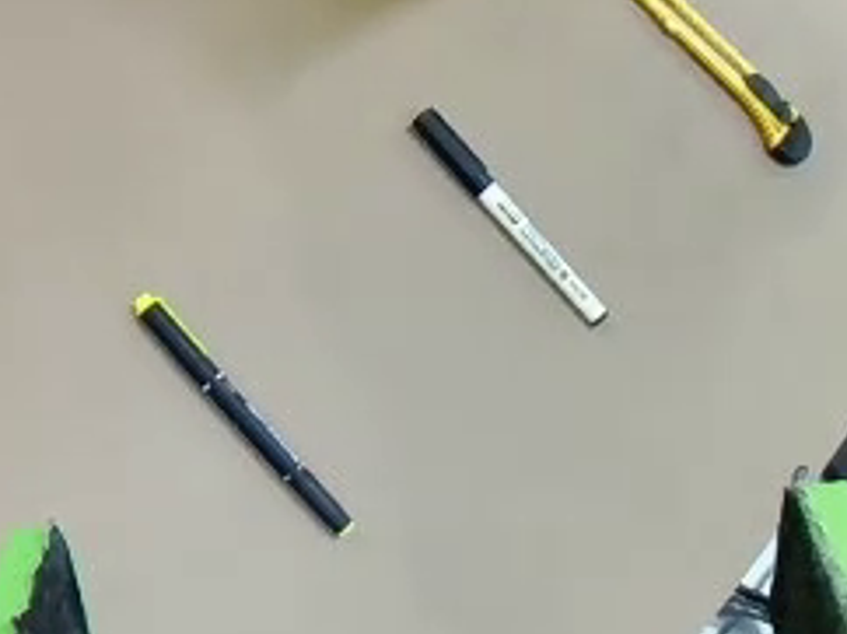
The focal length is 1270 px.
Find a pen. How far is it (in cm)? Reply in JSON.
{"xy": [239, 415], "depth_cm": 53.0}
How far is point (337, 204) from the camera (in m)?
0.601
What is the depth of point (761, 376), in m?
0.641
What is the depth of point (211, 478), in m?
0.518
